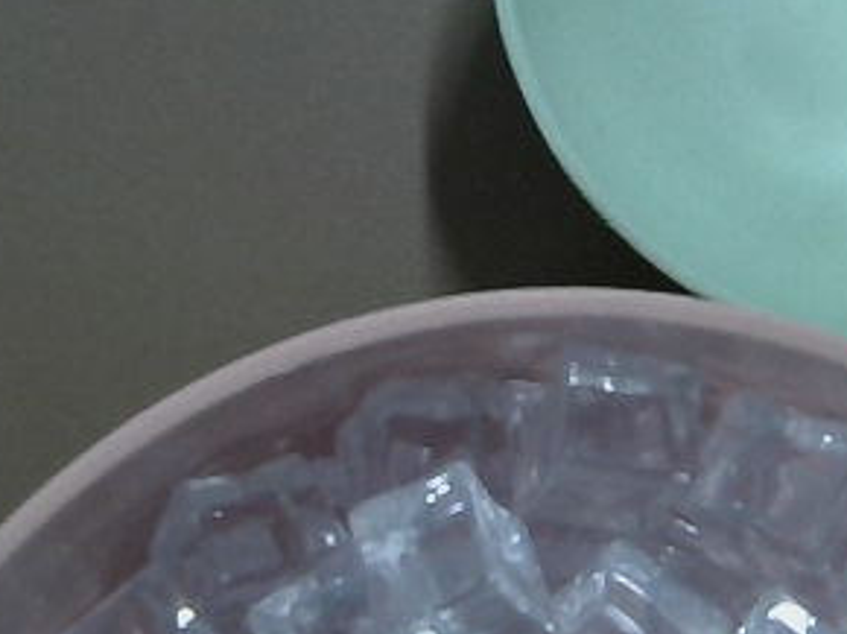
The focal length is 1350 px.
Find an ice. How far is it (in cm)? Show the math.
Position in the image: (238, 536)
Opposite edges: (178, 593), (316, 463)
Span in pixels = √((316 − 178)² + (593 − 463)²) = 190 px
Physical span ≈ 2.9 cm
Distance = focal length × physical span ÷ span in pixels = 1350 × 2.9 ÷ 190 = 20.6 cm
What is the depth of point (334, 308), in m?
0.266
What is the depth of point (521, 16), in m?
0.219
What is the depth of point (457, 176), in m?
0.269
